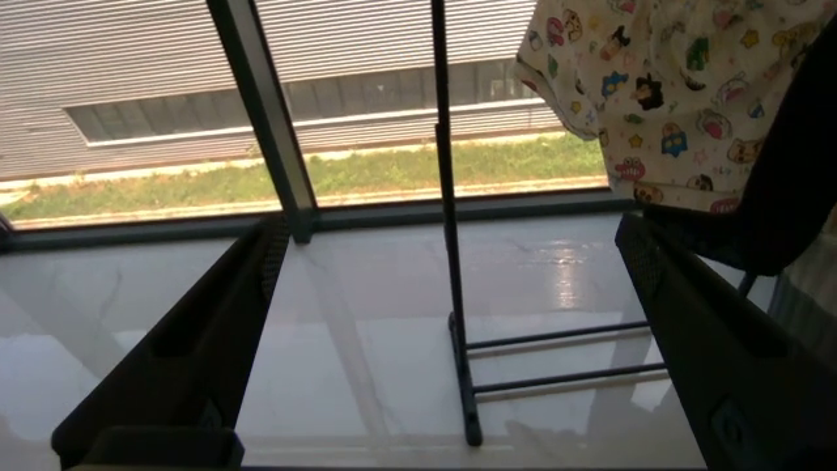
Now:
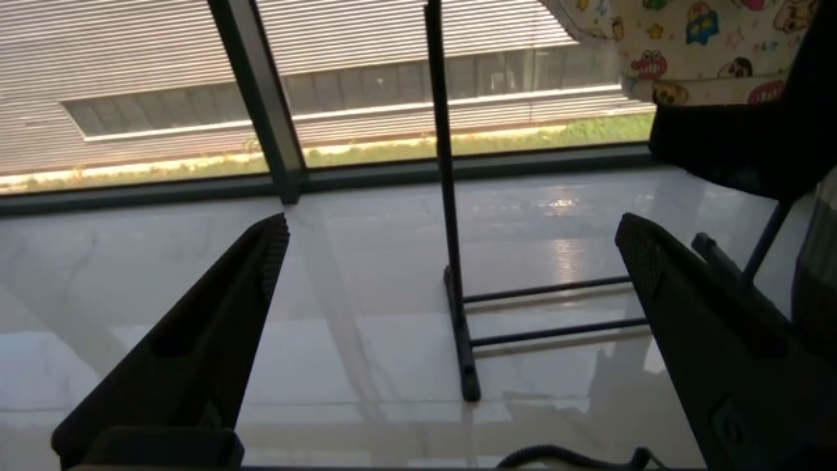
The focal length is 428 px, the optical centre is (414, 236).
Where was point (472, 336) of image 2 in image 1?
[475, 383]
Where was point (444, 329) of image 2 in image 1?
[448, 375]
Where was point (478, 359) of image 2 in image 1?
[479, 404]
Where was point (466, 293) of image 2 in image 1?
[469, 340]
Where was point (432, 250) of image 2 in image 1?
[436, 295]
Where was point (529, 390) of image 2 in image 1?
[518, 436]
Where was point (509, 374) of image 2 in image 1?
[502, 421]
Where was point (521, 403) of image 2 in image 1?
[511, 448]
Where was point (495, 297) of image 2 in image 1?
[491, 347]
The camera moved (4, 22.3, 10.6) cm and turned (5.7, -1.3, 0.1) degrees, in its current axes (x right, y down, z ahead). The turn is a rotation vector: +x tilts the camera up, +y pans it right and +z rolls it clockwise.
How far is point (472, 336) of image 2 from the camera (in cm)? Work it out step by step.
Match in image 1: (475, 383)
Lens distortion: small
Corrected for the turn = (475, 383) rotated by (-5.7, 1.3, -0.1) degrees = (488, 433)
Disparity in y = 433 - 336 = 97 px
Pixels from centre = 433 - 236 = 197 px
Depth = (focal length * move down - pixels from centre * move ahead) / disparity = (428 * 22.3 - 197 * 10.6) / 97 = (9544.4 - 2088.2) / 97 = 7456.2 / 97 = 76.9 cm
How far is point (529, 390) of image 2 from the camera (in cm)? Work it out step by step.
Match in image 1: (518, 436)
Lens distortion: small
Corrected for the turn = (518, 436) rotated by (-5.7, 1.3, -0.1) degrees = (535, 492)
Disparity in y = 492 - 390 = 102 px
Pixels from centre = 492 - 236 = 256 px
Depth = (focal length * move down - pixels from centre * move ahead) / disparity = (428 * 22.3 - 256 * 10.6) / 102 = (9544.4 - 2713.6) / 102 = 6830.8 / 102 = 67.0 cm
